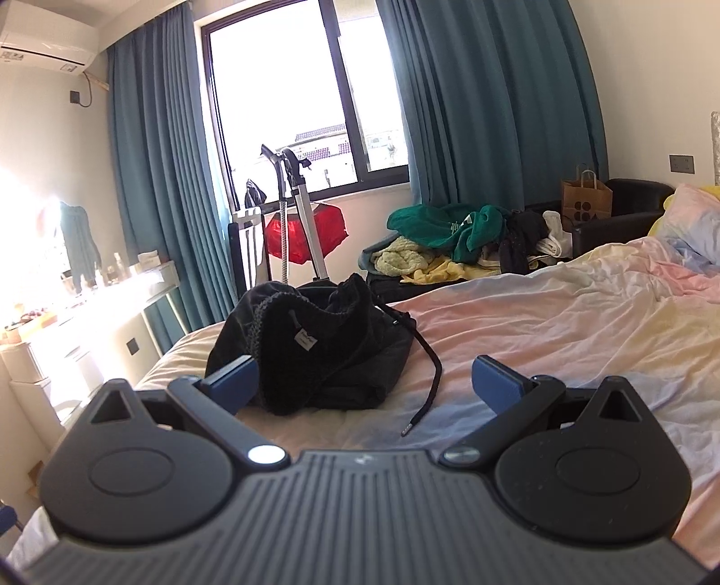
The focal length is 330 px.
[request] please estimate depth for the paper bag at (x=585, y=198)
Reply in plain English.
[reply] It's 1.48 m away.
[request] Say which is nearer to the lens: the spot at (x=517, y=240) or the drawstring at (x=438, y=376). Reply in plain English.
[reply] It's the drawstring at (x=438, y=376).
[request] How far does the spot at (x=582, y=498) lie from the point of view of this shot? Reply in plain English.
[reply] Depth: 0.04 m.
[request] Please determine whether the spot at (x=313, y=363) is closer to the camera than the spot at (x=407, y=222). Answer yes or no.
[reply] Yes.
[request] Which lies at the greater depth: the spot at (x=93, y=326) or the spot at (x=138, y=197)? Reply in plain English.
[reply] That would be the spot at (x=138, y=197).
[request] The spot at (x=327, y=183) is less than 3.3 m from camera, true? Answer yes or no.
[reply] Yes.
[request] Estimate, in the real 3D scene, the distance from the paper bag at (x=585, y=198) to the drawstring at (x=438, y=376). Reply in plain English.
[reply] Best guess: 1.56 m.
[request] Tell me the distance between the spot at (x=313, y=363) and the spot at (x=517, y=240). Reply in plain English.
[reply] Best guess: 1.17 m.
